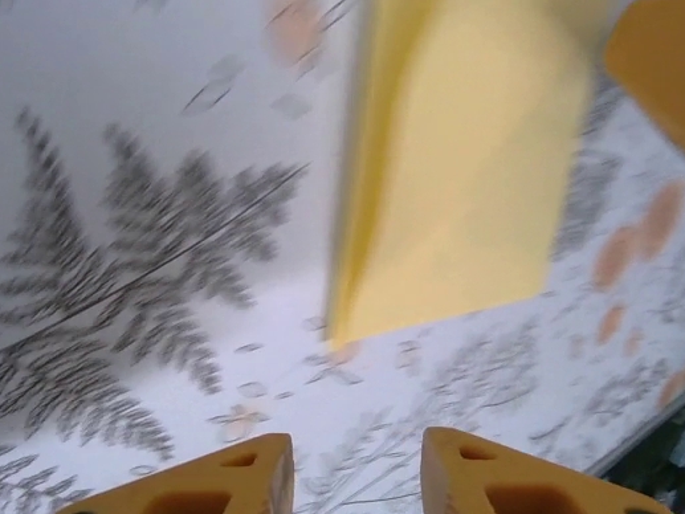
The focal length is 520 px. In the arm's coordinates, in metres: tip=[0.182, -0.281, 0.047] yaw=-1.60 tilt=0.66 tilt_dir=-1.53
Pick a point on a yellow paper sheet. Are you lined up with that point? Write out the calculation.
Yellow paper sheet: at (486, 31)
Going straight down, the gripper lands at: (251, 360)
Error right in the image: about 0.075 m
Error up in the image: about 0.071 m
Image right, in the arm's axes = (cos(yaw), sin(yaw)) = (cos(-1.60), sin(-1.60)) = (-0.029, -1.000)
Image up, in the arm's axes = (-sin(yaw), cos(yaw)) = (1.000, -0.029)
Move = error right * image right + error up * image up = 0.075 * (-0.029, -1.000) + 0.071 * (1.000, -0.029) = (0.069, -0.077) m
New position = tip + move = (0.182, -0.281) + (0.069, -0.077) = (0.251, -0.358) m
Length of the move = sqrt(0.069^2 + (-0.077)^2) = 0.103 m
Lined up (within 0.02 m)? 0.103 >= 0.02, so no
